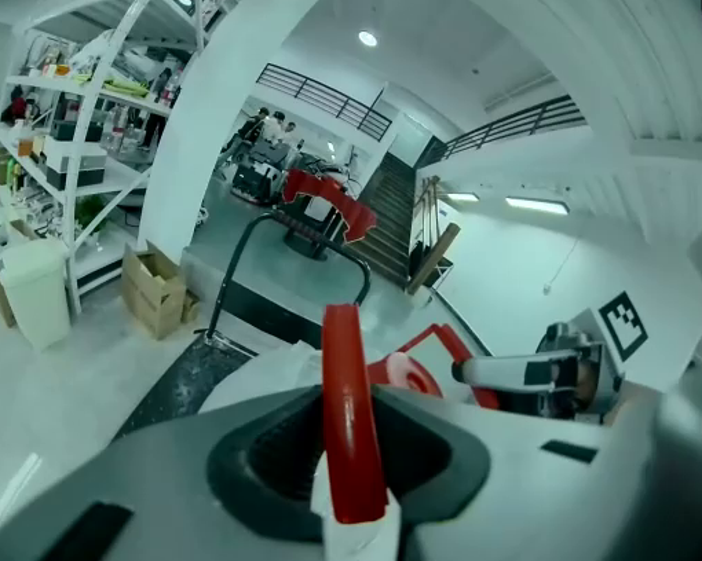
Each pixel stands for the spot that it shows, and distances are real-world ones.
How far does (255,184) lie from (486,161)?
11.722 feet

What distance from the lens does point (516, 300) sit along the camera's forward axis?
263.0 centimetres

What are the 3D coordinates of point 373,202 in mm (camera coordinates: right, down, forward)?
(468, -1594, 4098)

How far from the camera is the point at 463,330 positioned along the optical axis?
3.180 m

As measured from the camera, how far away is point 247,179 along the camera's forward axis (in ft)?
8.818

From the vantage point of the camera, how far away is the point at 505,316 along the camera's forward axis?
105.72 inches

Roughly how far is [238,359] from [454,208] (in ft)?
18.736

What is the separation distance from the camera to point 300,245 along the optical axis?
2.346 m

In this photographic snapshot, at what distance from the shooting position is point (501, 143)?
8.090 ft

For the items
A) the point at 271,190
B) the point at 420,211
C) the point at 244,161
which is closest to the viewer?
the point at 244,161

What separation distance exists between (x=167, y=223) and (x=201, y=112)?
59.5 cm

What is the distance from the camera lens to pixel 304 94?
5086 millimetres

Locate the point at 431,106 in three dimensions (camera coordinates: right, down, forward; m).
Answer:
(2.622, -5.617, 5.349)

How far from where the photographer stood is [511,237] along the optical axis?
3184 mm

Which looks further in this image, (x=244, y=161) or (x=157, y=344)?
(x=244, y=161)

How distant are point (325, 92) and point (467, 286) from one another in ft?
22.099

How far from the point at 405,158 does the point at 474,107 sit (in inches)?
111.04

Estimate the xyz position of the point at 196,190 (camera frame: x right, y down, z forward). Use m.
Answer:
(-0.845, -0.502, 0.928)

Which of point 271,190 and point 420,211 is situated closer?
point 271,190

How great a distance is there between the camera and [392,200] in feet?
14.864

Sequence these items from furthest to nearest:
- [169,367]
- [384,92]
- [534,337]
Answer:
[384,92] → [534,337] → [169,367]

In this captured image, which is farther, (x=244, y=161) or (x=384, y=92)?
(x=384, y=92)

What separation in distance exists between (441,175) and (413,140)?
3710 millimetres
